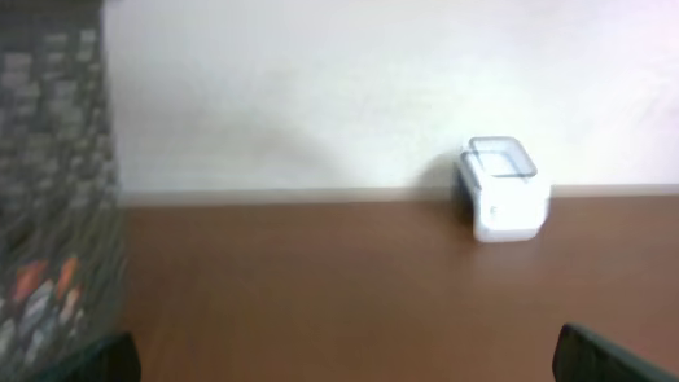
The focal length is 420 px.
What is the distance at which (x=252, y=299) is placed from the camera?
0.411m

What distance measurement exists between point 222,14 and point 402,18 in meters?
0.234

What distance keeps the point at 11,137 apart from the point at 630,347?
18.10 inches

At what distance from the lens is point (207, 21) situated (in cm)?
55.2

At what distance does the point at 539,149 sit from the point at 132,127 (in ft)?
1.980

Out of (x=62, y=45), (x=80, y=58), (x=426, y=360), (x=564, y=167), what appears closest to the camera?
(x=62, y=45)

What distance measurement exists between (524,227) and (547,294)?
129 mm

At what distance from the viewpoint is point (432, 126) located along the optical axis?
618 mm

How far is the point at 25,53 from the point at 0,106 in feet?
0.110

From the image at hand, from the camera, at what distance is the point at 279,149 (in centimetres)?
62.7

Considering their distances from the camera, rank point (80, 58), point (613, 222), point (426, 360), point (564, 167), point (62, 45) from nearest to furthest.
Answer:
point (62, 45), point (80, 58), point (426, 360), point (613, 222), point (564, 167)

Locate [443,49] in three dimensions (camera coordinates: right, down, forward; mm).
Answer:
(142, -192, 574)

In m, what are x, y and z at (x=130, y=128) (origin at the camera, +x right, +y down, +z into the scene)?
(-0.298, -0.088, 0.606)

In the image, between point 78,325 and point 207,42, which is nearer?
point 78,325

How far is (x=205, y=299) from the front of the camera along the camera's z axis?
411mm

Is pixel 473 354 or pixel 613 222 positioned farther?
pixel 613 222

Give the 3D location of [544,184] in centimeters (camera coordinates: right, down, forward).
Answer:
(25.7, -0.8, 51.8)

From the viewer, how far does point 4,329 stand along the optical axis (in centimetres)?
19.6

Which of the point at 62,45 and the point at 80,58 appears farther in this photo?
the point at 80,58

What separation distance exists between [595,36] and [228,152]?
54.2 centimetres

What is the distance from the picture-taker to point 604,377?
0.073 meters

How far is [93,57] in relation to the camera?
0.278 metres

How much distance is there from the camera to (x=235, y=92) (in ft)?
1.938
